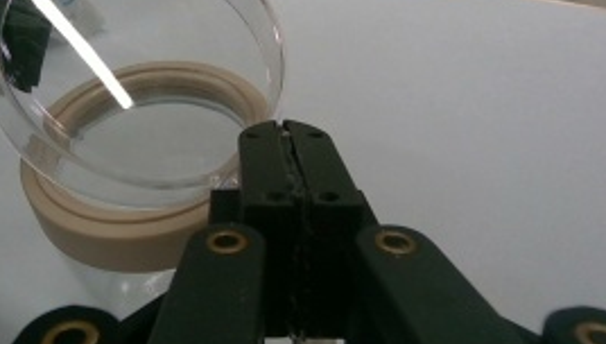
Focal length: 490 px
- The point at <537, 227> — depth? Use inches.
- approximately 10 inches
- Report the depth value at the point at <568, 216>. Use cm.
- approximately 25 centimeters
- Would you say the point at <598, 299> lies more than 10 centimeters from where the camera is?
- yes
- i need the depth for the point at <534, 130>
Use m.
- approximately 0.30 meters
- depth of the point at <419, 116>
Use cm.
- approximately 30 centimeters
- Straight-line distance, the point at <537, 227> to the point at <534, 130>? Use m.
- approximately 0.07 meters
